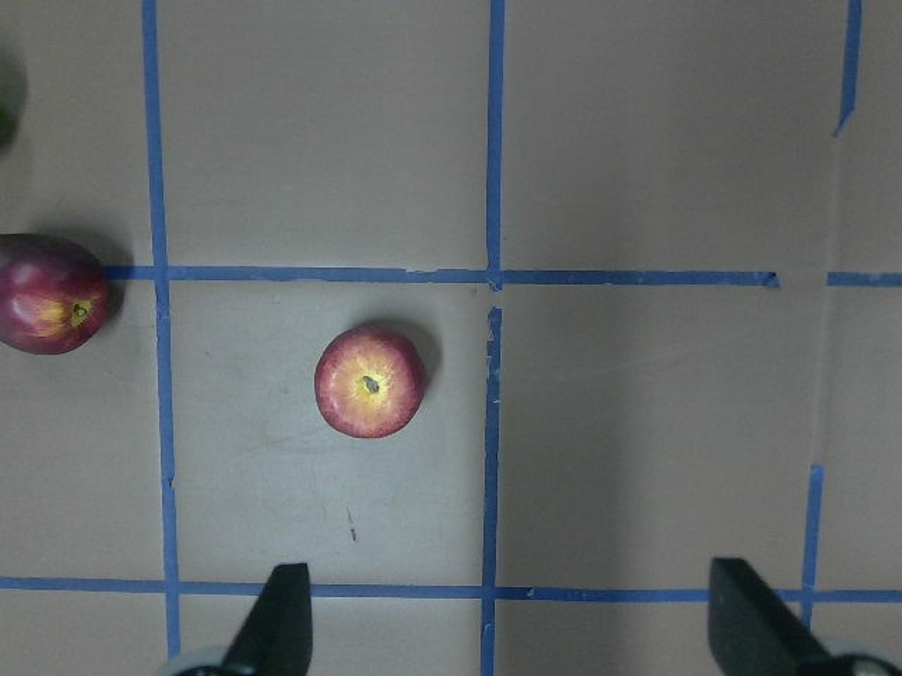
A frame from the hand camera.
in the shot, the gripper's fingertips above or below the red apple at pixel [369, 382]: below
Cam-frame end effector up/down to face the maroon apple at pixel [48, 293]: up
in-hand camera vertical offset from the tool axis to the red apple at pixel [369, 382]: 3 millimetres up
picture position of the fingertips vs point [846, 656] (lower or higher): higher
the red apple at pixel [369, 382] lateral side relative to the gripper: left
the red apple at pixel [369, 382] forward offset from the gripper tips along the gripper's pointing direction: 262 millimetres
